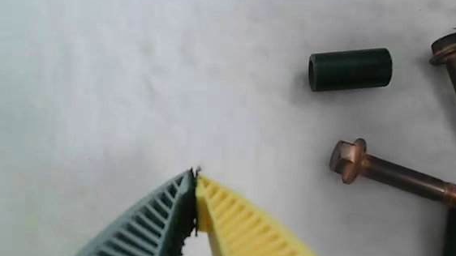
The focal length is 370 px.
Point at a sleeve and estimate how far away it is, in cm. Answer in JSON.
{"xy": [350, 70], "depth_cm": 17.4}
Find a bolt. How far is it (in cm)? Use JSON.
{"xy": [398, 177], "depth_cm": 16.7}
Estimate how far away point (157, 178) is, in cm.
19.4
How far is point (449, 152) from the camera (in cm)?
17.6
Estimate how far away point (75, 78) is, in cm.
21.7
